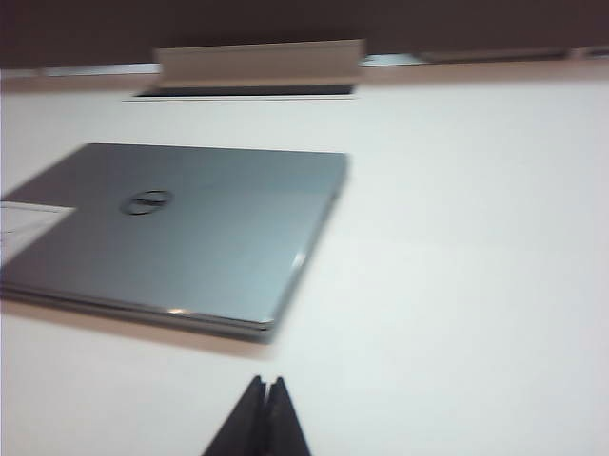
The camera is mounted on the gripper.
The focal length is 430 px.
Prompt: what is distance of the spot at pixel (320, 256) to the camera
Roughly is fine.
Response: ~34 cm.

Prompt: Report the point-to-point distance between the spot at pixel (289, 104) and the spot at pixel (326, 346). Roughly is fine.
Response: ~45 cm.

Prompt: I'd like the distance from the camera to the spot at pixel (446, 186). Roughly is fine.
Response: ~40 cm.

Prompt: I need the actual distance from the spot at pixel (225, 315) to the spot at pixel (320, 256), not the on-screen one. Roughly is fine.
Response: ~10 cm.

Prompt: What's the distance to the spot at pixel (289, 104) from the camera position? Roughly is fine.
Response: ~63 cm.

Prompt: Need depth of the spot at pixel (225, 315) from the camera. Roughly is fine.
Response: ~27 cm.

